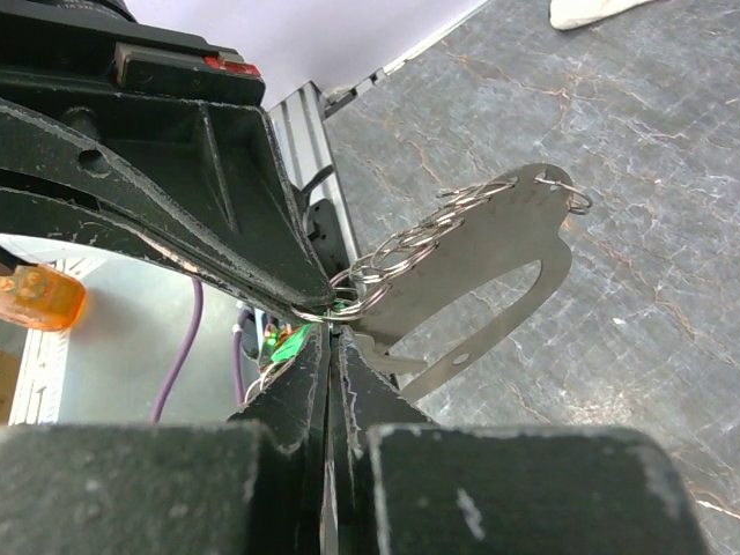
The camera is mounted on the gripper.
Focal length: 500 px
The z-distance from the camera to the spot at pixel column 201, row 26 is 56.2 centimeters.
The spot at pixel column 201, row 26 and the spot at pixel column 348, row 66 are 18.5 centimeters apart.
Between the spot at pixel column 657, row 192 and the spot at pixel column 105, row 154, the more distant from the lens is the spot at pixel column 657, row 192.
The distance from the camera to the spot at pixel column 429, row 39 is 57.8 centimeters.
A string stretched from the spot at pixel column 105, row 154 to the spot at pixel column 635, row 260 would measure 32.7 centimeters.
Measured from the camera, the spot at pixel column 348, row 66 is 64.1 centimeters away.
